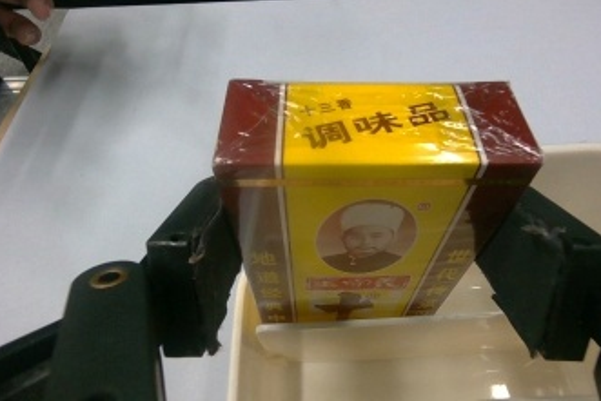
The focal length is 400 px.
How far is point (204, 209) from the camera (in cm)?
7.5
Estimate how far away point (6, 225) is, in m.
0.221
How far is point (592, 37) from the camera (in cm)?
30.3
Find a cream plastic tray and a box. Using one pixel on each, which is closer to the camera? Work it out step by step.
Cream plastic tray: at (451, 354), depth ~ 17.2 cm
Box: at (374, 173), depth ~ 6.3 cm
Depths: 6.3 < 17.2
Closer: box
